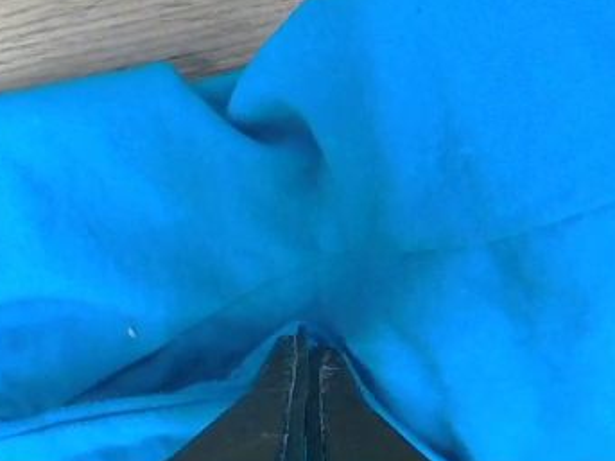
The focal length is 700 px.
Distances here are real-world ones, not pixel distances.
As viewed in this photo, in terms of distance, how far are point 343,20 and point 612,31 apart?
1.84 inches

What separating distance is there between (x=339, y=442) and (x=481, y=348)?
2.47 inches

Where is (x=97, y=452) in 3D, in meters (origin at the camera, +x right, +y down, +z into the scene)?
(-0.049, 0.052, 0.161)

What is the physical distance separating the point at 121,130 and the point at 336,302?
0.186ft

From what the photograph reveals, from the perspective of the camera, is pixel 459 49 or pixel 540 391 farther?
pixel 540 391

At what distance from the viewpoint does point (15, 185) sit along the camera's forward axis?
0.492ft

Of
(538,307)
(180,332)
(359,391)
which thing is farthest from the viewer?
(180,332)

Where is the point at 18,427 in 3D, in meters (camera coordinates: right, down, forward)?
(-0.068, 0.047, 0.164)

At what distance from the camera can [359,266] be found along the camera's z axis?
144 millimetres

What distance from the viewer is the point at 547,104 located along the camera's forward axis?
0.124m

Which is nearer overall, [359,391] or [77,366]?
[359,391]

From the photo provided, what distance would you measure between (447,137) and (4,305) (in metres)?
0.107

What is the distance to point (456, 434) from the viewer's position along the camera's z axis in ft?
0.491

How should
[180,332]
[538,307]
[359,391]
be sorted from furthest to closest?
[180,332] → [538,307] → [359,391]

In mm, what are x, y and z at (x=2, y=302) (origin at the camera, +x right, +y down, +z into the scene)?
(-70, 16, 160)

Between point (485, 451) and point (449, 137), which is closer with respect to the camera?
point (449, 137)

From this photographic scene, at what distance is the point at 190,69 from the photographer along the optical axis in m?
0.154

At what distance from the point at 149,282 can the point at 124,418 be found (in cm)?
3.2

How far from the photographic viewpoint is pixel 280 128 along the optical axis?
0.139m

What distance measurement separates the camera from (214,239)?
5.89 inches

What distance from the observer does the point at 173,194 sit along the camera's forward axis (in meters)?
0.147

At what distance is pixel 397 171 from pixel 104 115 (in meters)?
0.060

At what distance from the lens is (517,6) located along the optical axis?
0.397ft
